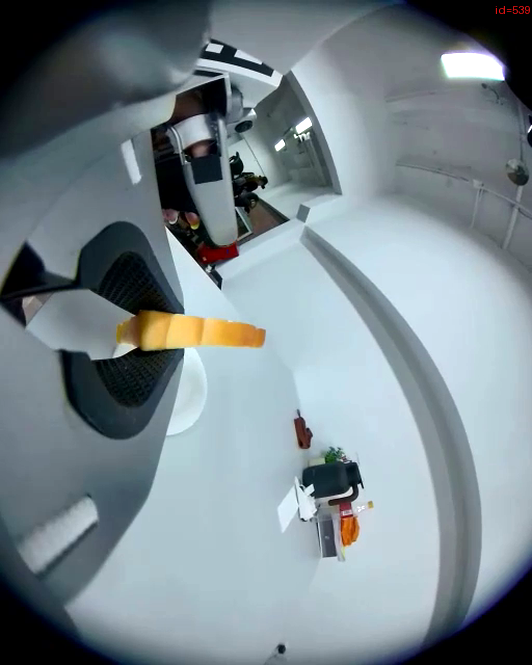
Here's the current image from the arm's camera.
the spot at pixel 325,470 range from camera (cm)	44.5
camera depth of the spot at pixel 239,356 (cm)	42.7
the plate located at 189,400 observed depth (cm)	21.3
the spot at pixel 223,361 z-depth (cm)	35.1
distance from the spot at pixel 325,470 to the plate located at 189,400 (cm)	57.4
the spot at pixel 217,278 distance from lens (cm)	207.5
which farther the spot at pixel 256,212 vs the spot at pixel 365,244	spot at pixel 256,212
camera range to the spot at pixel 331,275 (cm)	127.5
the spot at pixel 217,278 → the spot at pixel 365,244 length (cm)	179.8
